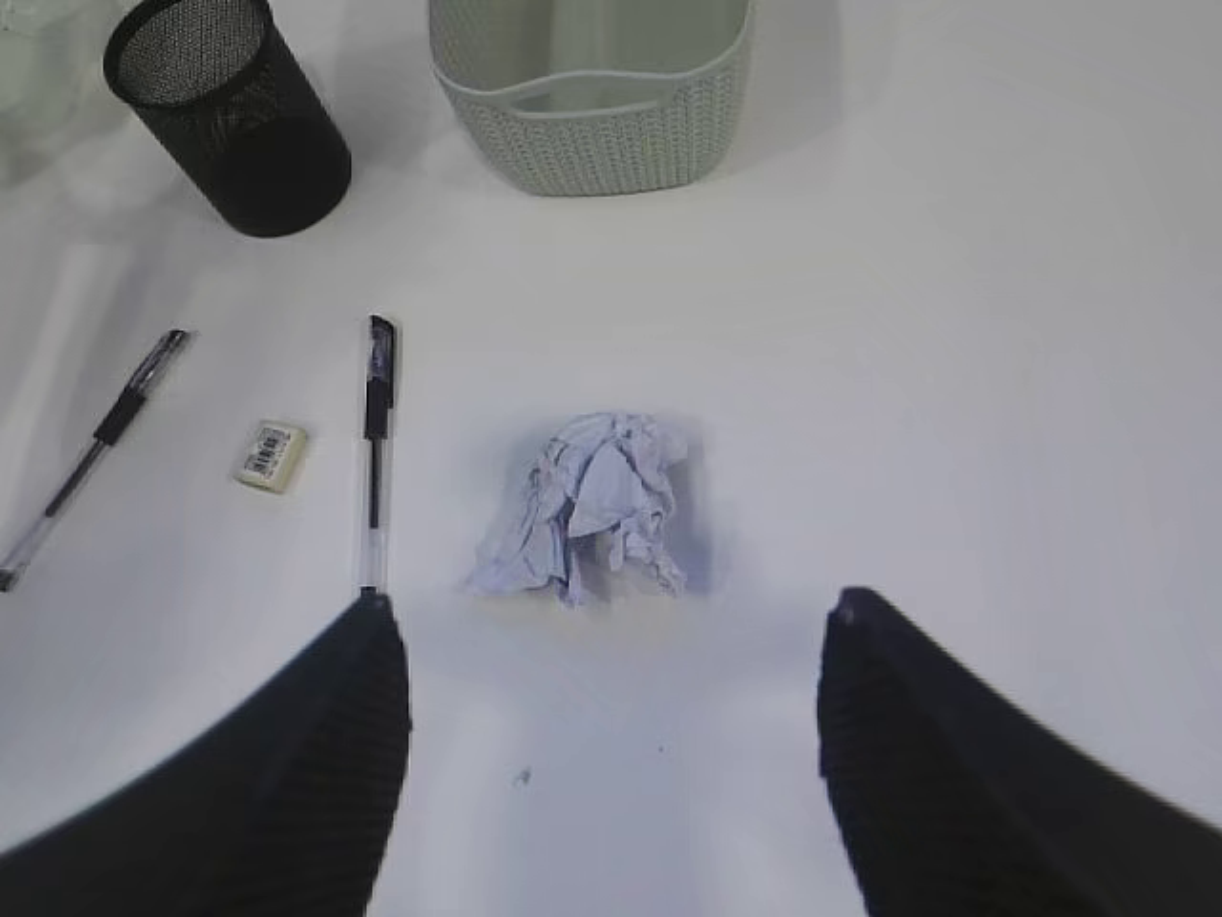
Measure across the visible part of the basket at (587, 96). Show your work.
Real size ≈ 13.5 cm
Edge pixels: (449, 98), (741, 98)
Size in pixels = 741 - 449 = 292 px
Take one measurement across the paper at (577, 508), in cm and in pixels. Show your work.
Real size ≈ 8.1 cm
Edge pixels: (576, 604), (579, 417)
Size in pixels = sqrt((579 - 576)^2 + (604 - 417)^2) = 187 px
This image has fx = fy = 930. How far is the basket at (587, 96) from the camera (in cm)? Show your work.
Distance = focal length * real size / size in pixels = 930 * 13.5 / 292 = 43.0 cm
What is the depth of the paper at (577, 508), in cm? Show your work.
Distance = focal length * real size / size in pixels = 930 * 8.1 / 187 = 40.3 cm
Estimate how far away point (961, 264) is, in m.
0.448
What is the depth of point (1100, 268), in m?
0.436
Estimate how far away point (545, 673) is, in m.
0.400
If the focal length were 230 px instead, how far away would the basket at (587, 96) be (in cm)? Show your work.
Distance = focal length * real size / size in pixels = 230 * 13.5 / 292 = 10.6 cm
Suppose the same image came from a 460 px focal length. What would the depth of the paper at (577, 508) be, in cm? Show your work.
Distance = focal length * real size / size in pixels = 460 * 8.1 / 187 = 19.9 cm
